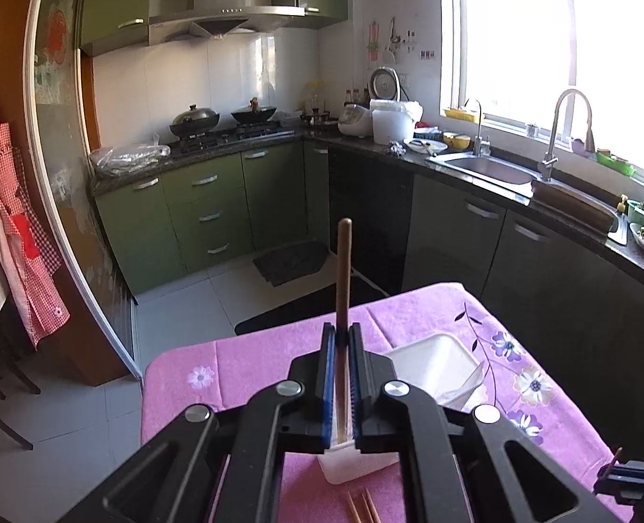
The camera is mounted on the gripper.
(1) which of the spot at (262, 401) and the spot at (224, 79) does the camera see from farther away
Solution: The spot at (224, 79) lies farther out.
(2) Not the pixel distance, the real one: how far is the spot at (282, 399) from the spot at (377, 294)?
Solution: About 4.9 feet, straight-line.
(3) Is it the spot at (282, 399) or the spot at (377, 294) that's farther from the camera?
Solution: I'd go with the spot at (377, 294).
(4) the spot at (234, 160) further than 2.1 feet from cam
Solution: yes
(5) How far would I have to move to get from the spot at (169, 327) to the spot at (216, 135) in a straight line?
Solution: Best guess: 3.9 feet.
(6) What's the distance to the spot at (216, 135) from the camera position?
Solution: I'd say 5.4 feet.
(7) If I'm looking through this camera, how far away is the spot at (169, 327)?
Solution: Roughly 4.7 feet.
